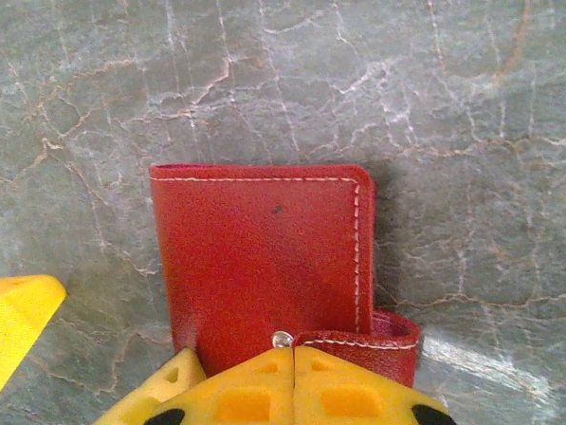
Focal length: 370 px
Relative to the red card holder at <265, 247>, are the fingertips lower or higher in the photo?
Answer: lower
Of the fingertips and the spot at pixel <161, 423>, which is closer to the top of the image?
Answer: the fingertips
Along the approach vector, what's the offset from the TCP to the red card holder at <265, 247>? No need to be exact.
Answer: 1 in
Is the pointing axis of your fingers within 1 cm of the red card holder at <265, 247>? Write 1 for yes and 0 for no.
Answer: 0
